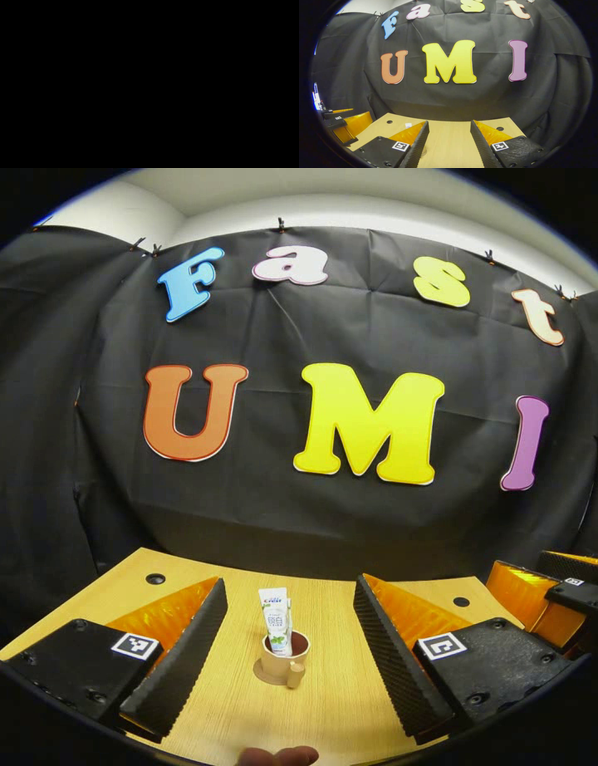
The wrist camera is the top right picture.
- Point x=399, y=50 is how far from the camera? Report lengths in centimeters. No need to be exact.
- approx. 66 cm
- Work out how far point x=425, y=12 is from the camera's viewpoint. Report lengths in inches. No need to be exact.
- approx. 22 in
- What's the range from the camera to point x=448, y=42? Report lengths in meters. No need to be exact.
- approx. 0.57 m
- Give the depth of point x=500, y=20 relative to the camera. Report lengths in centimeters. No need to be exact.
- approx. 47 cm
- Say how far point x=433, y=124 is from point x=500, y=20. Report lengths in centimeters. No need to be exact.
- approx. 105 cm
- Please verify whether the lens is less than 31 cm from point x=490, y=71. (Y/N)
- N
